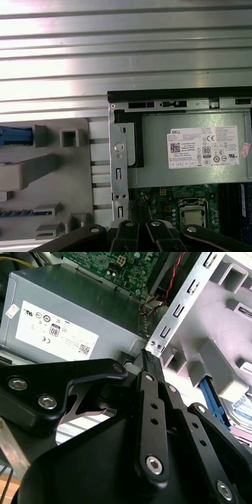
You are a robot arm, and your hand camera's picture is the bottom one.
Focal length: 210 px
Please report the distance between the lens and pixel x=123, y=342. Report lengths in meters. 0.211m
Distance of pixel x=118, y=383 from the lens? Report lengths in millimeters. 110mm
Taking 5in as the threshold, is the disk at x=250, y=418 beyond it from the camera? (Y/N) Y
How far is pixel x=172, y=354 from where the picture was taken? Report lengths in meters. 0.339m
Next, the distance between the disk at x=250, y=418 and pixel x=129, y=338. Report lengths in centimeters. 22.7cm
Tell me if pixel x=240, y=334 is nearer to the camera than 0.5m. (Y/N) Y
